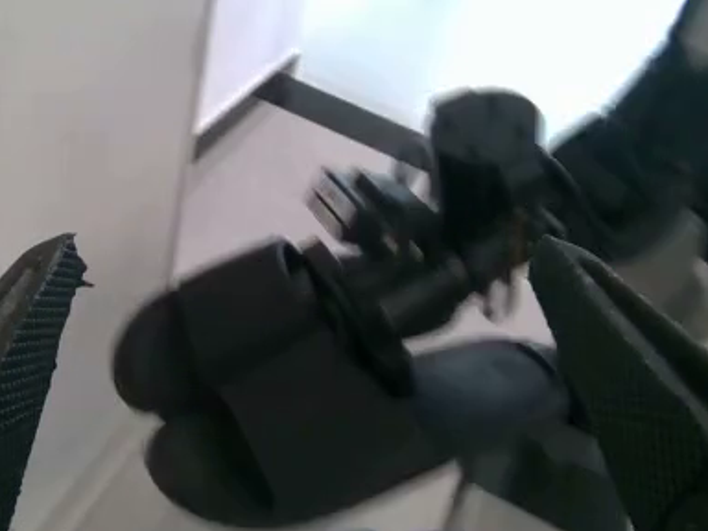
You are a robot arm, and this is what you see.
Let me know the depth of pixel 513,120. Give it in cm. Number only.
31.5
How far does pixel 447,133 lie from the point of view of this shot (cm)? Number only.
30.9
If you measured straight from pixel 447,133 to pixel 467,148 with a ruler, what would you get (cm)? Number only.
1.3
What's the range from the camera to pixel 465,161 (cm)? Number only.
30.2
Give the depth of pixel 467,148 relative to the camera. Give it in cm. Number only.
30.6
